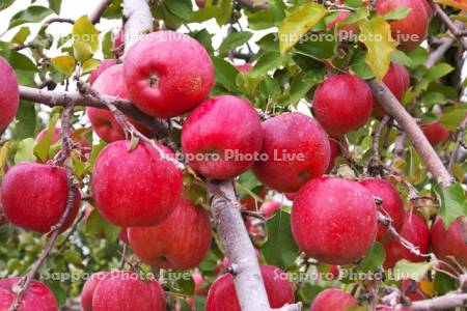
dist the yellowing leaf at pixel [377, 45] to the red apple at pixel [168, 74] - 27 cm
measured depth of the red apple at pixel [168, 74] - 101 cm
depth reading for the yellowing leaf at pixel [377, 45] - 115 cm
farther of point [133, 89] and point [388, 204] - point [388, 204]
depth to point [324, 179] - 110 cm
